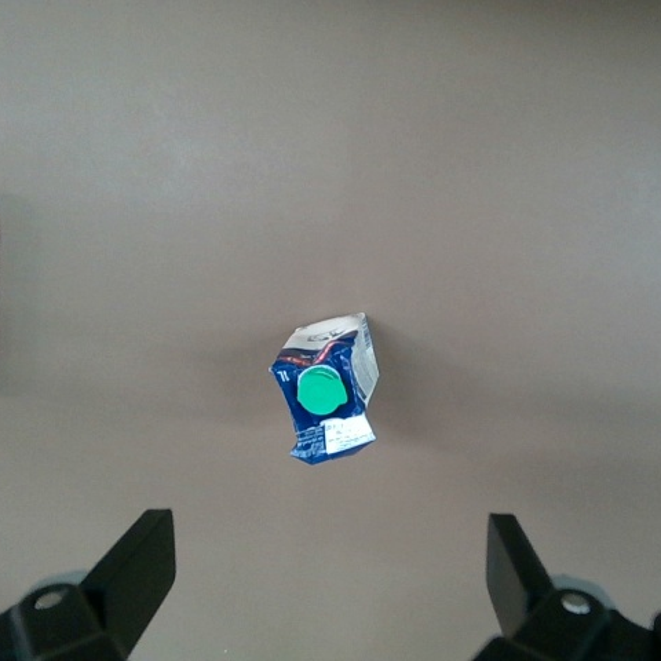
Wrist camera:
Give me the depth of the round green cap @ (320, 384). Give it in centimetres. 36.3 centimetres
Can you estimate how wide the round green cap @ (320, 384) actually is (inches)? 1.3 inches
